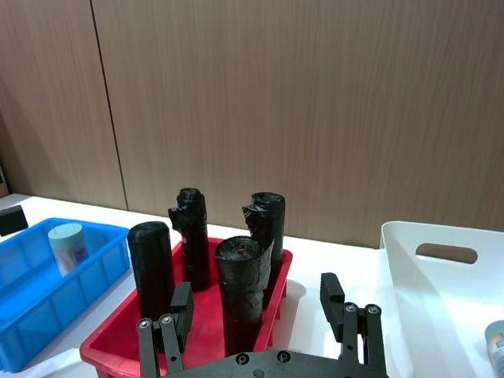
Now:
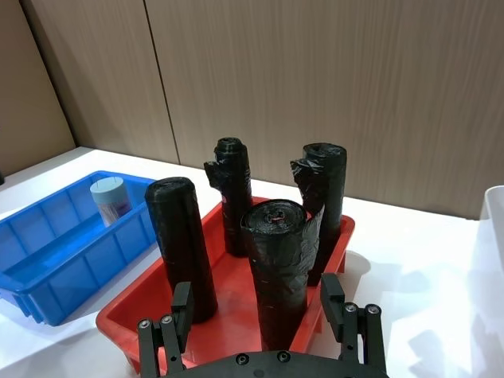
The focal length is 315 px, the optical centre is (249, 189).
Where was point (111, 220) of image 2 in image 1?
[68, 264]
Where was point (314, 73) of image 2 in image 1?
[254, 135]
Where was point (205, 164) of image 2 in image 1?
[169, 210]
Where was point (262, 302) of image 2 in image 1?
[228, 318]
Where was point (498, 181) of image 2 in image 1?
[391, 218]
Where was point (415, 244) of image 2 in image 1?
[338, 271]
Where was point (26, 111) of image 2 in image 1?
out of view
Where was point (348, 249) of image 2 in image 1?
[288, 277]
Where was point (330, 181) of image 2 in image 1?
[273, 222]
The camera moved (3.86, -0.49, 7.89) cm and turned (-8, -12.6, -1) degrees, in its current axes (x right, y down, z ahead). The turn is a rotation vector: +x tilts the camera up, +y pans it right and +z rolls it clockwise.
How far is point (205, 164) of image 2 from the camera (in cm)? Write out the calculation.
In image 1: (169, 210)
Lens distortion: small
Without the rotation = (169, 210) rotated by (8, 12.6, 1) degrees = (240, 165)
Disparity in x = 240 - 205 = 35 px
Pixels from centre = 240 - 249 = -9 px
Depth = (focal length * move right - pixels from centre * move ahead) / disparity = (315 * 3.86 - (-9) * 7.89) / 35 = (1215.9 - (-71.01)) / 35 = 1286.91 / 35 = 36.8 cm
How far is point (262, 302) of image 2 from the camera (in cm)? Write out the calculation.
In image 1: (228, 318)
Lens distortion: small
Without the rotation = (228, 318) rotated by (8, 12.6, 1) degrees = (295, 270)
Disparity in x = 295 - 262 = 33 px
Pixels from centre = 295 - 249 = 46 px
Depth = (focal length * move right - pixels from centre * move ahead) / disparity = (315 * 3.86 - 46 * 7.89) / 33 = (1215.9 - 362.94) / 33 = 852.96 / 33 = 25.8 cm
